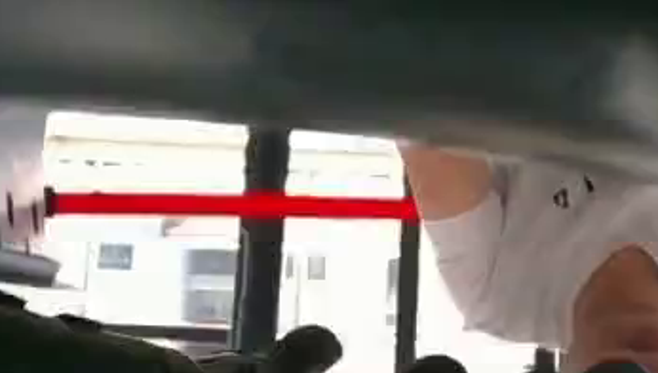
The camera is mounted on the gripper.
[request] What's the depth to the spot at <301, 172>?
[reply] The spot at <301, 172> lies at roughly 3.54 metres from the camera.
[request] How far is the spot at <0, 191> from me, looking through this camera?
[reply] The spot at <0, 191> lies at roughly 1.23 metres from the camera.
[request] Are the camera and the spot at <375, 356> less than 6 metres apart?
[reply] yes
[request] Camera-to-spot at <360, 278> range?
[reply] The depth of the spot at <360, 278> is 3.49 metres.
